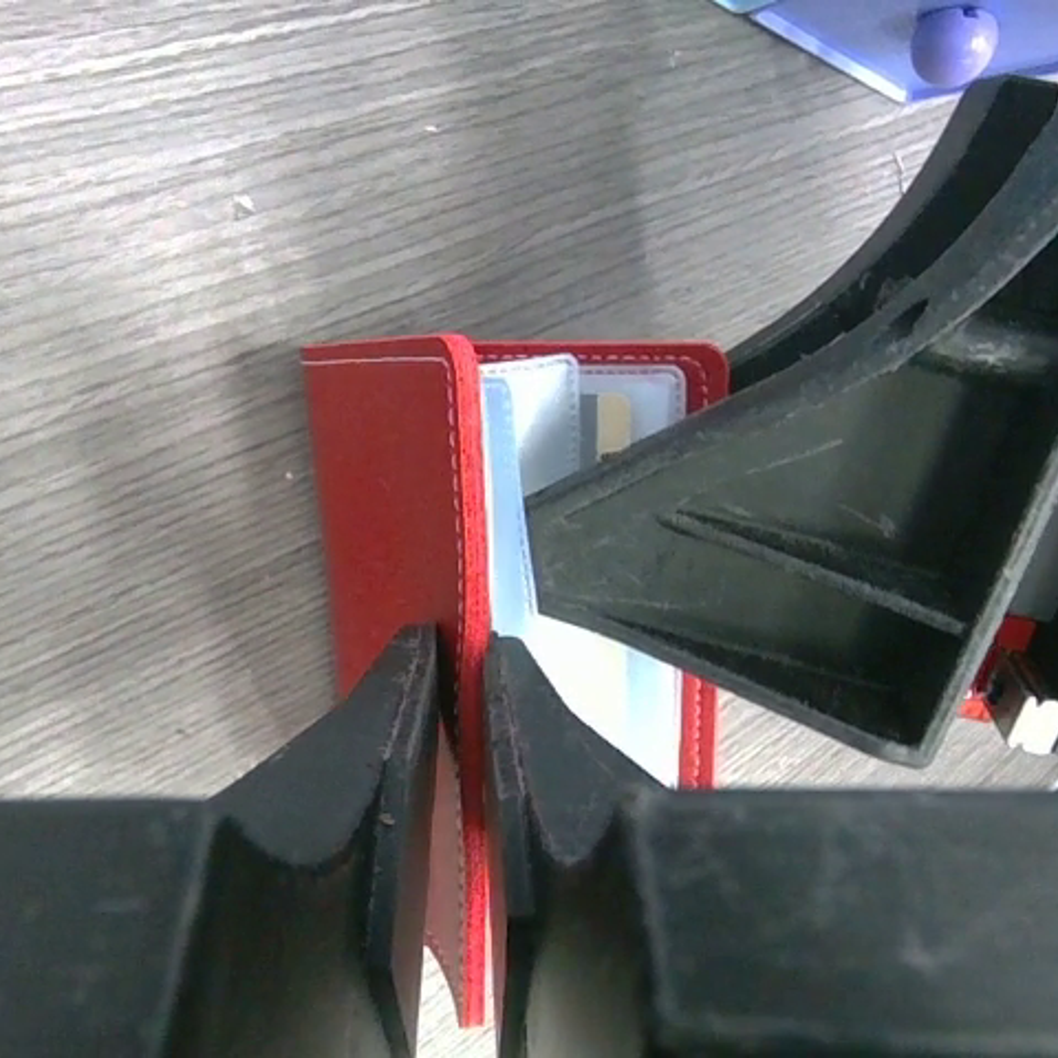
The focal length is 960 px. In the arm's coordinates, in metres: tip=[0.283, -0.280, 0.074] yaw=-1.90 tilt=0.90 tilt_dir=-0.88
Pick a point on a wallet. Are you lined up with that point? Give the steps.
Wallet: at (455, 419)
Spot straight below the gripper: (326, 597)
Offset right in the picture ≈ -0.009 m, ignoring height (the point only appears right of the landing spot because of the viewpoint)
Offset up in the picture ≈ 0.036 m
Picture right, in the arm's axes = (cos(yaw), sin(yaw)) = (cos(-1.90), sin(-1.90)) = (-0.323, -0.946)
Picture up, in the arm's axes = (-sin(yaw), cos(yaw)) = (0.946, -0.323)
Move = offset right · picture right + offset up · picture up = -0.009 · (-0.323, -0.946) + 0.036 · (0.946, -0.323) = (0.037, -0.003) m
Goal = tip + move = (0.283, -0.280) + (0.037, -0.003) = (0.320, -0.283) m
Distance to move = √(0.037² + (-0.003)²) = 0.037 m
Lined up (within 0.02 m)? 0.037 ≥ 0.02, so no
